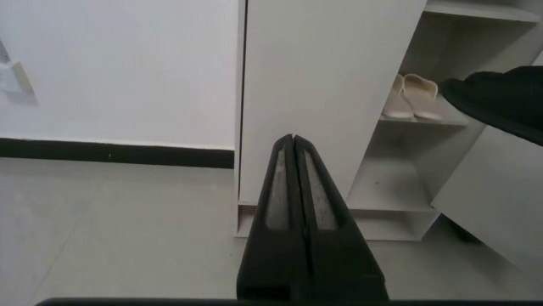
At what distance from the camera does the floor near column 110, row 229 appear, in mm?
697 mm
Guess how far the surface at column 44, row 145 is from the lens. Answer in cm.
81.4 cm
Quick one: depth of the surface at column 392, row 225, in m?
0.786 m
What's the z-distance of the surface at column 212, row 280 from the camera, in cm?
62.8 cm
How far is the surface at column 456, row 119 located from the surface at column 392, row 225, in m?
0.341 m
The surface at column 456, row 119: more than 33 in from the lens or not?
no
